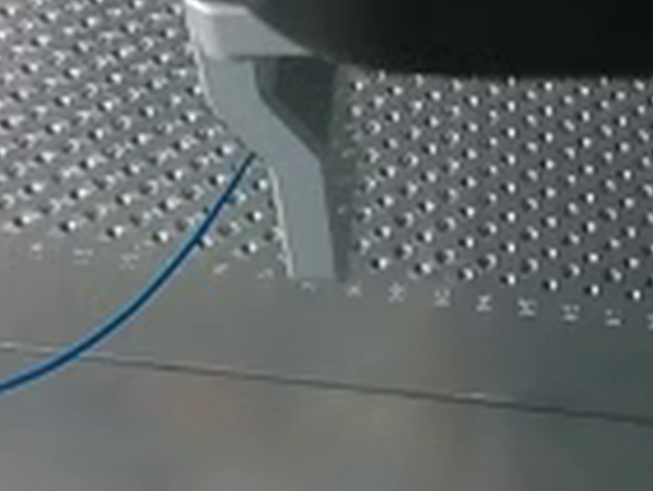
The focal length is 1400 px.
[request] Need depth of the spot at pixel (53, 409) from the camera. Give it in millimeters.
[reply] I'd say 580 mm.
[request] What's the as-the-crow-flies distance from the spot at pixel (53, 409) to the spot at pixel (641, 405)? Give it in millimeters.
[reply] Straight line: 246 mm.
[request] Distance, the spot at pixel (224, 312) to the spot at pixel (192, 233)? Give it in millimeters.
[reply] Just about 46 mm.
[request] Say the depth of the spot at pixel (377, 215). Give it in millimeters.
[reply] Looks like 667 mm.
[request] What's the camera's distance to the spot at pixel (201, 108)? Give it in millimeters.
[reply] The spot at pixel (201, 108) sits about 706 mm away.
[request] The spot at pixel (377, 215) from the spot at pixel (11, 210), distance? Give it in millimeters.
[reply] Just about 165 mm.
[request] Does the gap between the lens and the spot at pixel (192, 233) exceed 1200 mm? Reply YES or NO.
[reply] NO
